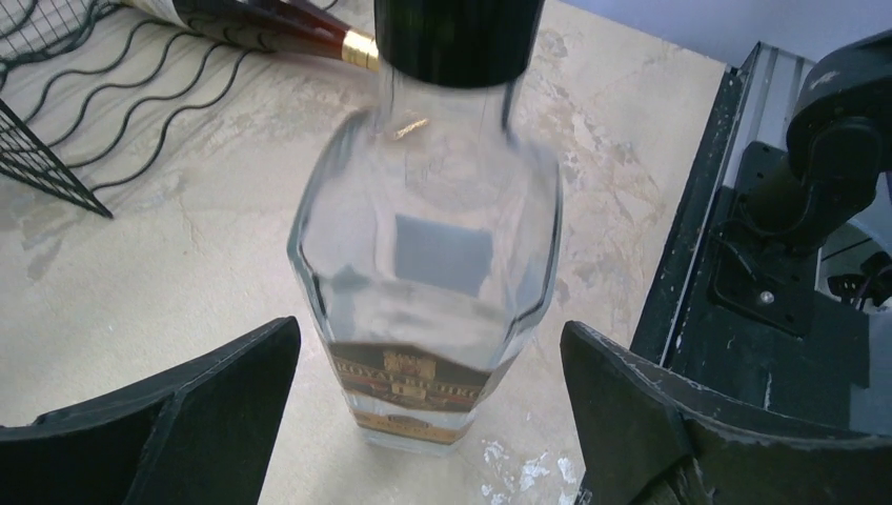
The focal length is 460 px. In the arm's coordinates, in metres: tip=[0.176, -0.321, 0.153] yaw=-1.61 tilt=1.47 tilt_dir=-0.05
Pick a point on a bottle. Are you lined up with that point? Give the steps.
Bottle: pixel (425, 237)
Going straight down, the gripper lands at: (429, 329)
Gap right in the image ≈ -0.003 m
Gap up in the image ≈ -0.004 m
Image right, in the arm's axes = (cos(yaw), sin(yaw)) = (cos(-1.61), sin(-1.61)) = (-0.039, -0.999)
Image up, in the arm's axes = (-sin(yaw), cos(yaw)) = (0.999, -0.039)
Move = gap right · image right + gap up · image up = -0.003 · (-0.039, -0.999) + (-0.004) · (0.999, -0.039) = (-0.004, 0.003) m
New position = tip + move = (0.176, -0.321) + (-0.004, 0.003) = (0.172, -0.318) m
Distance to move = √((-0.004)² + 0.003²) = 0.005 m
Lined up (within 0.02 m)? 0.005 < 0.02, so yes
